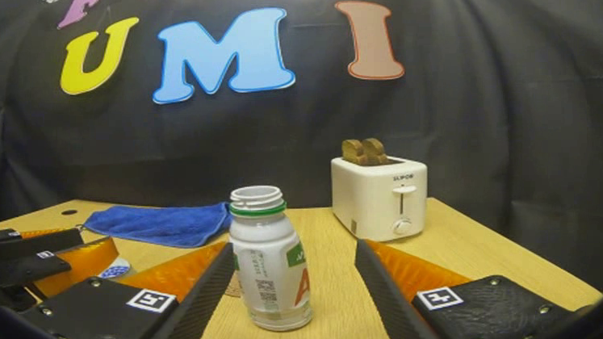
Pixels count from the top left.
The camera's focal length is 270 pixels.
30 centimetres — is point (404,154) closer than that to the camera? Answer: No
25 centimetres — is the table at (471,251) closer than that to the camera? Answer: No
110 centimetres — is point (127,131) closer than that to the camera? Answer: Yes
100 centimetres — is the towel at (160,223) closer than that to the camera? Answer: Yes
20 centimetres — is the toaster at (379,198) closer than that to the camera? Answer: No
90 centimetres — is point (215,165) closer than that to the camera? Answer: Yes
Give me the depth of point (212,232). Answer in centimetres. Leave out the unit. Answer: 48
Q: distance between the toaster at (379,198) and the towel at (160,223) (centimetres)? Leave out the unit. Answer: 44
